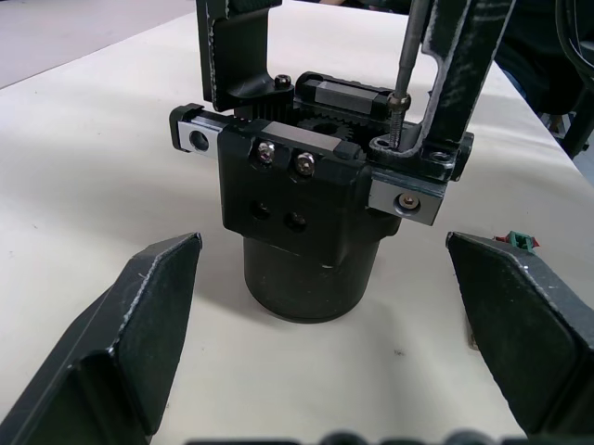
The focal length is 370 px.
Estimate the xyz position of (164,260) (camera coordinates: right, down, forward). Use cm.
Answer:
(-2.8, 0.8, 7.6)

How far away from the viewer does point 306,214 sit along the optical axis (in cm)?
8.6

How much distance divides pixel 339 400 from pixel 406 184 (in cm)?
6.4

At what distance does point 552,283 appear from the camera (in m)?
0.068

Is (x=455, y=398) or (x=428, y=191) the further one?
(x=455, y=398)

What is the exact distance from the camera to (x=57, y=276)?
0.129 m

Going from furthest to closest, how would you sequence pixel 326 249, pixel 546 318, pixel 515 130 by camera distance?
1. pixel 515 130
2. pixel 326 249
3. pixel 546 318

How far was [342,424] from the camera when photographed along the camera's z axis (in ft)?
0.320

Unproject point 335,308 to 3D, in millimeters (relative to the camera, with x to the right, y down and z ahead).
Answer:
(12, 28, 119)

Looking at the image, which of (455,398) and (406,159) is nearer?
(406,159)

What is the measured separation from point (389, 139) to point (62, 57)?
1.030 ft

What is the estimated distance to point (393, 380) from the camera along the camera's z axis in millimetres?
108

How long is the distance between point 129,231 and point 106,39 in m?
0.278

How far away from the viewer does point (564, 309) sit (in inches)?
2.46

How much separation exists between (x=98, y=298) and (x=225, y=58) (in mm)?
67

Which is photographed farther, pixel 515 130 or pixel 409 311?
pixel 515 130

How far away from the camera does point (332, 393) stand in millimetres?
104

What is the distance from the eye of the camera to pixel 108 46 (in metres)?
0.337

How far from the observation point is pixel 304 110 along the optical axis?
11.2 centimetres

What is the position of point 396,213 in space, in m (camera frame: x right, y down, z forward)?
(0.023, -0.002, 0.086)

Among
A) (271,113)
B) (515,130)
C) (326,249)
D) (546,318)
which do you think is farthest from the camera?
(515,130)

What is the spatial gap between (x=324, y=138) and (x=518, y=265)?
0.163ft

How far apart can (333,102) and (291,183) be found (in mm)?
43
